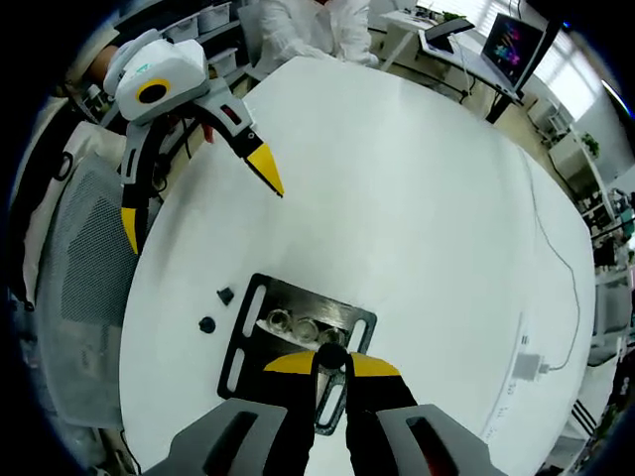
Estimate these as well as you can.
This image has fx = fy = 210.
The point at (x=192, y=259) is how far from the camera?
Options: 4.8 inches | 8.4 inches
8.4 inches
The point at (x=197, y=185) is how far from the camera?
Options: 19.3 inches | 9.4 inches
9.4 inches
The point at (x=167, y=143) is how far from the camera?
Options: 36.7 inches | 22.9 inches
36.7 inches
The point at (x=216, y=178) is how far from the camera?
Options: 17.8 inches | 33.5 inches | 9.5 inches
9.5 inches
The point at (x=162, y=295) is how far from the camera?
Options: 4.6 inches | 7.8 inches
7.8 inches
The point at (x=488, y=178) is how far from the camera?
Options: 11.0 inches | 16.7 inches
11.0 inches
